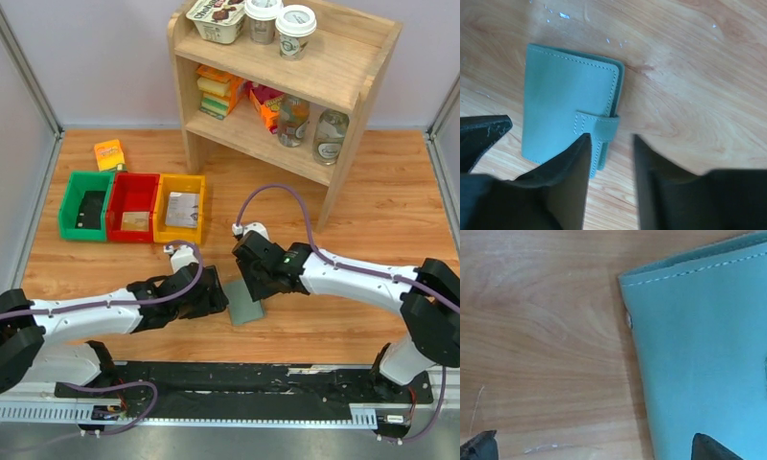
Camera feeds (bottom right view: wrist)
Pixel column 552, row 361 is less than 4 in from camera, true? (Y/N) N.
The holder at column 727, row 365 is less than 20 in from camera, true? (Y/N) Y.
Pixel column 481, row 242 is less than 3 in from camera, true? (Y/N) N.
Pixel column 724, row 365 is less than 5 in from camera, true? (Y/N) N.
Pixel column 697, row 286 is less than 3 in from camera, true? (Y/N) N.
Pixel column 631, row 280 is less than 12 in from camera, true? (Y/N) Y.
